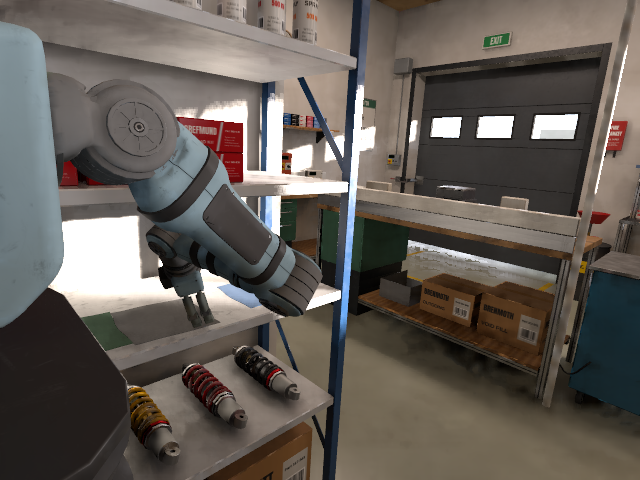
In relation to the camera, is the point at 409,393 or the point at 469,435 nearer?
the point at 469,435

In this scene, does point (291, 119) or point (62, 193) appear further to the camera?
point (291, 119)

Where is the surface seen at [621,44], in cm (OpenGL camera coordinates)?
(139.2, 90.3, -177.2)

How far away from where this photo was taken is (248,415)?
118.3 centimetres

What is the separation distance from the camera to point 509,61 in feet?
14.900

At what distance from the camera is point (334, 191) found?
1.099 meters

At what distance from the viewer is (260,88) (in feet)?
4.607

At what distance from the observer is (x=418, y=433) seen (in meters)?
1.941

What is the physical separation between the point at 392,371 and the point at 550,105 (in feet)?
12.815

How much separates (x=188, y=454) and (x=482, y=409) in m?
1.736

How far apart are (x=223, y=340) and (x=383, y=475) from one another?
36.47 inches

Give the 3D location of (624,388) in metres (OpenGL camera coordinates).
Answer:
(1.616, -0.788, -2.036)

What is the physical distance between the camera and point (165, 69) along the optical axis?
45.95 inches

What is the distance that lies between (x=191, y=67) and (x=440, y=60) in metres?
4.866

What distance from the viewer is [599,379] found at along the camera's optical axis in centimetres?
211.4

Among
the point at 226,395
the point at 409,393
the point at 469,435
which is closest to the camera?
the point at 226,395

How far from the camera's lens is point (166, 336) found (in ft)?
2.832

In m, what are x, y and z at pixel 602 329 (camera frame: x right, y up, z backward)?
(1.529, -0.484, -2.076)

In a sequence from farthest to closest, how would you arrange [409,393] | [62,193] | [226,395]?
1. [409,393]
2. [226,395]
3. [62,193]

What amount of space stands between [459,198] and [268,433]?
2026mm

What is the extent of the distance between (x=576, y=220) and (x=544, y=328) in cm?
73.0

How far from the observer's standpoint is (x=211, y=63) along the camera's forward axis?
108.8cm

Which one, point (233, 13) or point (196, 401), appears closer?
point (233, 13)
